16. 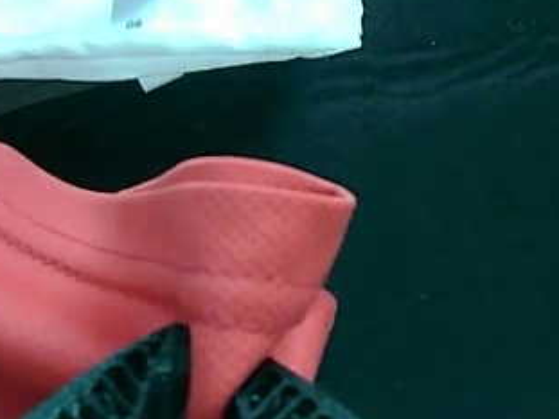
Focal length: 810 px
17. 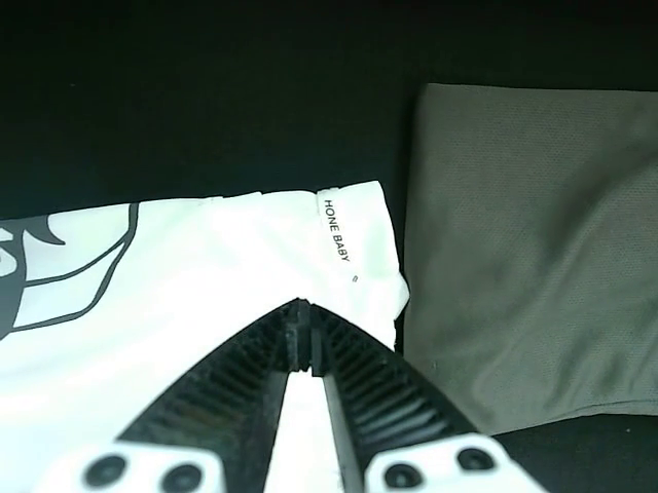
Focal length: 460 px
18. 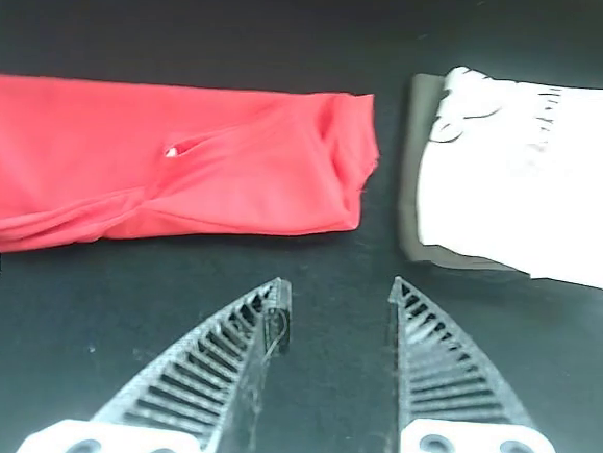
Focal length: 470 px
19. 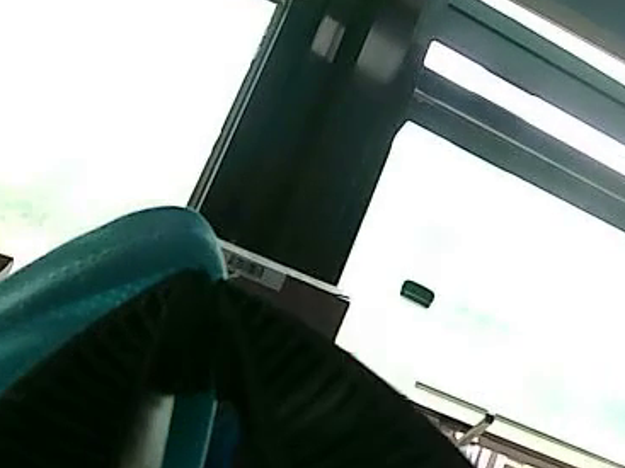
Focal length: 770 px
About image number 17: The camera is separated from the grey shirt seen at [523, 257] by 19 cm.
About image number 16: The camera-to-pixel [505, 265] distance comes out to 30 cm.
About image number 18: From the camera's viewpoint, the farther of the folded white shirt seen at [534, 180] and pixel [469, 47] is pixel [469, 47].
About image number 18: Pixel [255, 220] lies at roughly 34 cm from the camera.
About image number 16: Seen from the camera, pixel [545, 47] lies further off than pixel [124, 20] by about 11 cm.
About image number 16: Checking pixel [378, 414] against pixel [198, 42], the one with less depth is pixel [198, 42].
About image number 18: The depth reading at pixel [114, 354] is 32 cm.
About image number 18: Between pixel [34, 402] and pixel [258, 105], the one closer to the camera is pixel [34, 402].
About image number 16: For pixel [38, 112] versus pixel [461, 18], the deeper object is pixel [461, 18].
